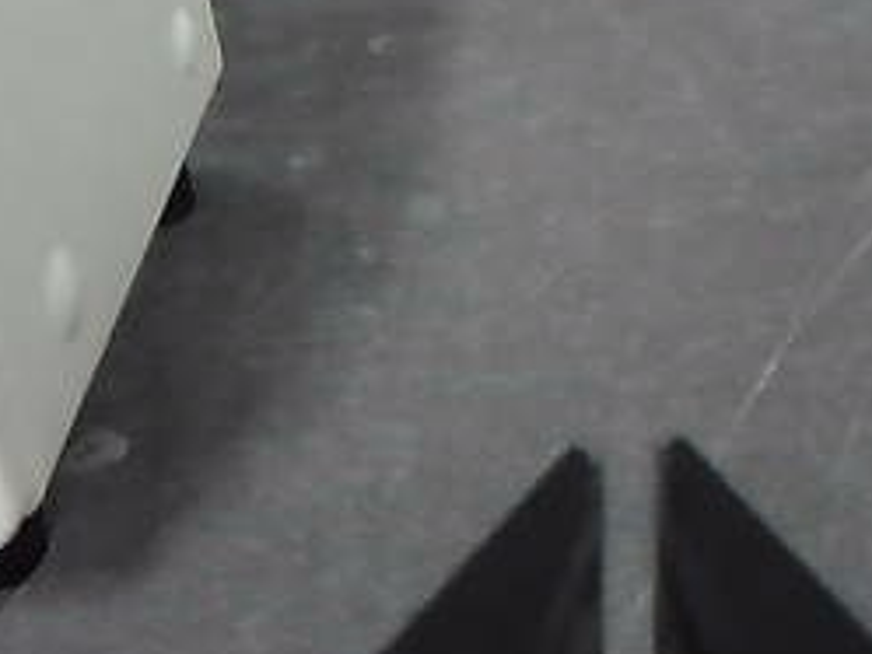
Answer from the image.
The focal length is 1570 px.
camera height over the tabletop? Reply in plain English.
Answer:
The camera is at 0.227 m.
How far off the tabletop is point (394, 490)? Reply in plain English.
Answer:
Its height is 0.000 m.
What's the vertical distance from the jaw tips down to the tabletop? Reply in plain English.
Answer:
The tips are 0.144 m up.
